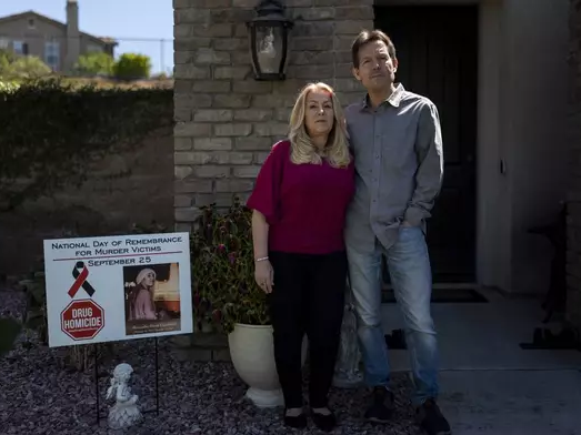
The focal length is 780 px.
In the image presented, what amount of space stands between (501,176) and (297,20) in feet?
9.30

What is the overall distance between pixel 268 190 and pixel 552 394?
6.58ft

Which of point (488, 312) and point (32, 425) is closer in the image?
point (32, 425)

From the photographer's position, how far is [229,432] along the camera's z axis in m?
3.83

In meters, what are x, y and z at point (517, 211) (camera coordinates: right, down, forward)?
(1.90, -0.05, 6.48)

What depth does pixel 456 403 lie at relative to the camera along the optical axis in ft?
13.6

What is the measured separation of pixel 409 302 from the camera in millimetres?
3672

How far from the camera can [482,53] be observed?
679cm

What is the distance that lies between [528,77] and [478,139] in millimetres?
743

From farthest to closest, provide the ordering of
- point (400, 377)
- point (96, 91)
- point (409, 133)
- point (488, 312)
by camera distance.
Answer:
point (96, 91)
point (488, 312)
point (400, 377)
point (409, 133)

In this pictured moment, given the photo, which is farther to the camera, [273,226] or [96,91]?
[96,91]

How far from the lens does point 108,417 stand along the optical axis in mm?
3929

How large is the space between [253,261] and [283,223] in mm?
482

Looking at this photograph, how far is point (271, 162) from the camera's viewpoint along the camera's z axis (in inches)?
142

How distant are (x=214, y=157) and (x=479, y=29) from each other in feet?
10.6

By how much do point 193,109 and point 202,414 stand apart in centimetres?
180

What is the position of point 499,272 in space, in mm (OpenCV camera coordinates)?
(1815, 478, 6731)

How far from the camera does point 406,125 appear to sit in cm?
363

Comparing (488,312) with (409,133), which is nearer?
(409,133)

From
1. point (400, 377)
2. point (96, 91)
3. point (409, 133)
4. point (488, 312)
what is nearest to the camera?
point (409, 133)

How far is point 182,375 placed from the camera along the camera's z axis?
4.66 metres

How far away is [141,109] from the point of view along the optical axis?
24.8 ft

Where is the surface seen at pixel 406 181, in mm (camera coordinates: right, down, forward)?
(543, -170, 3653)
